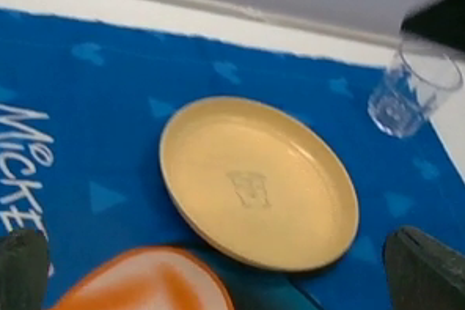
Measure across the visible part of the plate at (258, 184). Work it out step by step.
Real size ≈ 19.9 cm
Edges: (164, 129), (351, 241)
Size in the image = √((351 − 164)² + (241 − 129)²) = 218 px
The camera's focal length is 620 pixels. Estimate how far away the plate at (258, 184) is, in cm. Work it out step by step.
Depth = focal length × real size / size in the image = 620 × 19.9 / 218 = 56.6 cm
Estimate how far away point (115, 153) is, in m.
0.551
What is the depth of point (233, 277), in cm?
51.5
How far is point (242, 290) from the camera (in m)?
0.512
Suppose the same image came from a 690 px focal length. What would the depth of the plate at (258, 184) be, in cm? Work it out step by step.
Depth = focal length × real size / size in the image = 690 × 19.9 / 218 = 63.0 cm
